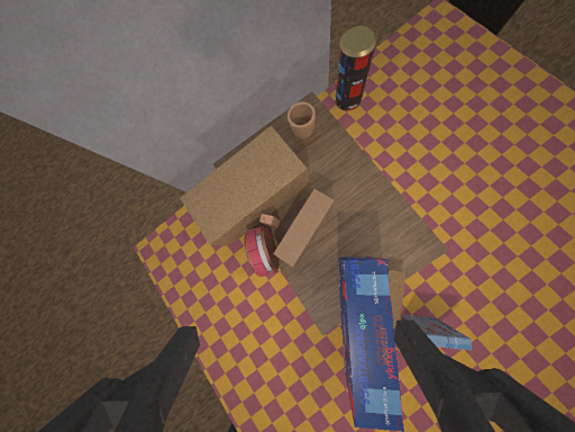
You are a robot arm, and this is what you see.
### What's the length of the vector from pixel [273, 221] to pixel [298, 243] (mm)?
61mm

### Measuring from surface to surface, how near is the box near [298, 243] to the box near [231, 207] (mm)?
29mm

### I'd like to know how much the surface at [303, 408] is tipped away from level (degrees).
0 degrees

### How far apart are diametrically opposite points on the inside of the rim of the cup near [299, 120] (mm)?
43mm

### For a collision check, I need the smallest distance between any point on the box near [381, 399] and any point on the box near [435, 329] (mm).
46mm

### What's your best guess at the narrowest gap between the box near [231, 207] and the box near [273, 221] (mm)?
6mm

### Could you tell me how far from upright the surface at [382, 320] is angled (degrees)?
90 degrees

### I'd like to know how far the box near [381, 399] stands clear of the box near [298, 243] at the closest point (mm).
56mm

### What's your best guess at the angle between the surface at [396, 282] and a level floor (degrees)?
0 degrees

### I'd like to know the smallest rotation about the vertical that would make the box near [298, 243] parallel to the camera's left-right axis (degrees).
57 degrees

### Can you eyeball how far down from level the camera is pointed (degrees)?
77 degrees

